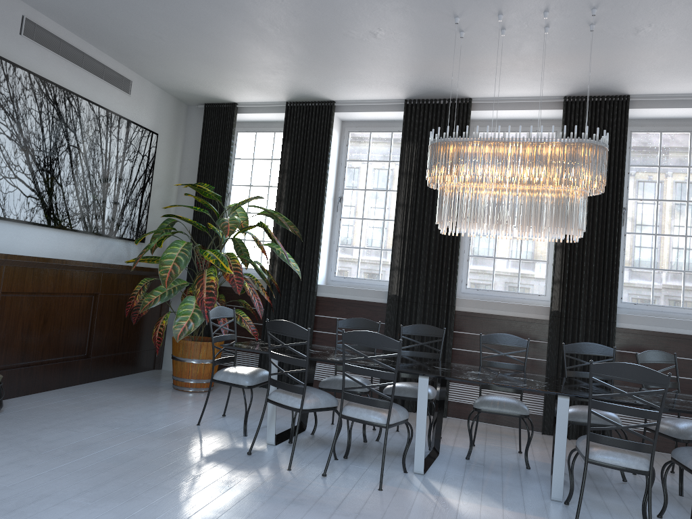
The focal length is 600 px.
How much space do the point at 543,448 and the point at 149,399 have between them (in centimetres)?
359

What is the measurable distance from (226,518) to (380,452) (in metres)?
1.75

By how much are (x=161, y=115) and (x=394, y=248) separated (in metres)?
3.18

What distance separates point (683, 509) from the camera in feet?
12.7

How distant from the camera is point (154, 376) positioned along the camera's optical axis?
6.82m

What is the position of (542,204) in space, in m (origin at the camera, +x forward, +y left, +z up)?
(4.13, -1.36, 0.21)

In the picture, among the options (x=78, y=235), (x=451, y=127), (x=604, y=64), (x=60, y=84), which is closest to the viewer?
(x=604, y=64)

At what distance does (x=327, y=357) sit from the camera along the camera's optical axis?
4.33m

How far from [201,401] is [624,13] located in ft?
15.8

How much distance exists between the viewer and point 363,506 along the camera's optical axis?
11.1 ft

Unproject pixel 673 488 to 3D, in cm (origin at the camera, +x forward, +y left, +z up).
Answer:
(431, -236, -182)

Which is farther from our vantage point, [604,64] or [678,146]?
[678,146]

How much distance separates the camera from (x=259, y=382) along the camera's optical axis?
189 inches

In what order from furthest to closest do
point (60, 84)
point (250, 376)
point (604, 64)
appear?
point (60, 84) → point (604, 64) → point (250, 376)

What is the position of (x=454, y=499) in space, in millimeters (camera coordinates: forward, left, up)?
(3647, -661, -1605)

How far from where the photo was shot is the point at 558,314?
5790 millimetres

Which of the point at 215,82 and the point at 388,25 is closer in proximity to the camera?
the point at 388,25

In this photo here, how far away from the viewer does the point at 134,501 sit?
3138 millimetres

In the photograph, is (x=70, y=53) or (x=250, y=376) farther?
(x=70, y=53)

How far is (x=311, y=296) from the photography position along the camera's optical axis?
6.66 metres

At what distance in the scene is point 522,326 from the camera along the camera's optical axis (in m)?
5.95

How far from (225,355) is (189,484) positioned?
3.63 metres

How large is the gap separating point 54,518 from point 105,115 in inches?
166
